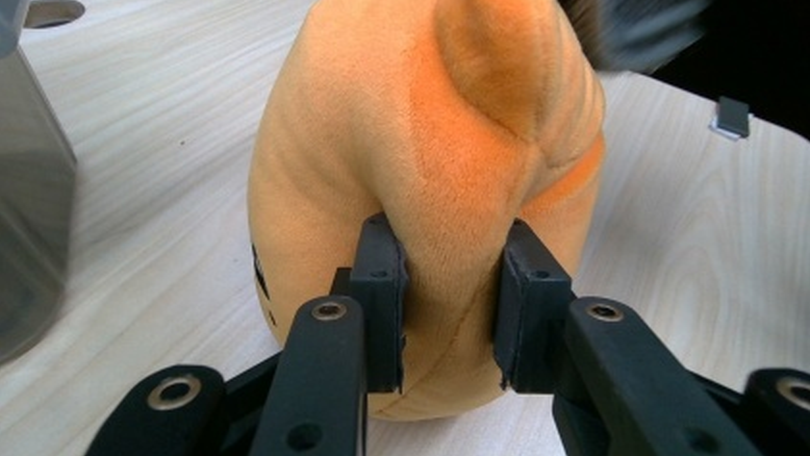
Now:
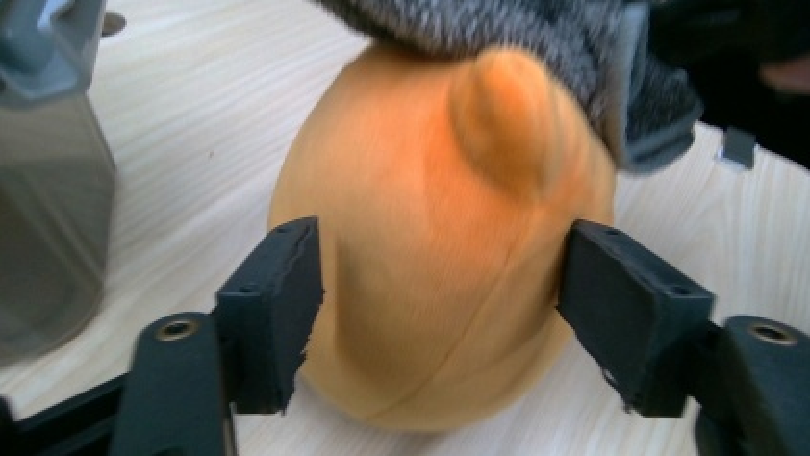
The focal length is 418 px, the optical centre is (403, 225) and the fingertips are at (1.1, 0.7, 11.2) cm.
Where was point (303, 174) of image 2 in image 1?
[280, 133]
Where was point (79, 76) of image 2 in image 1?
[0, 33]
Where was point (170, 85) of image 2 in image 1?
[135, 73]
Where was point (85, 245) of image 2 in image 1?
[42, 246]
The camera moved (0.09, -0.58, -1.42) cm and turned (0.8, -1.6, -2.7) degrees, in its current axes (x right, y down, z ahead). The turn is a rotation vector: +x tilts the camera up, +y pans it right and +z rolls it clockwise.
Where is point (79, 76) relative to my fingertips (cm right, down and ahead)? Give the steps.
Same point in image 1: (0, 33)
Lens distortion: small
With the camera's turn undone = (0, 33) rotated by (-0.8, 1.6, 2.7) degrees = (33, 27)
Parallax in y = 27 - 76 = -49 px
Pixels from centre = 27 - 225 = -198 px
Depth = (focal length · move down - pixels from centre · move ahead) / parallax = (418 · (-0.58) - (-198) · (-1.42)) / (-49) = (-242.44 - 281.16) / (-49) = -523.6 / (-49) = 10.7 cm
Right of the camera = (x - centre x) · depth / focal length = (79 - 403) · 10.7 / 418 = -8.3 cm
Down from the camera = (y - centre y) · depth / focal length = (76 - 225) · 10.7 / 418 = -3.8 cm
From the fingertips = (right, down, depth) - fingertips = (-8.3, -3.8, 10.7) - (1.1, 0.7, 11.2) = (-9.4, -4.5, -0.5) cm
Between the fingers? no
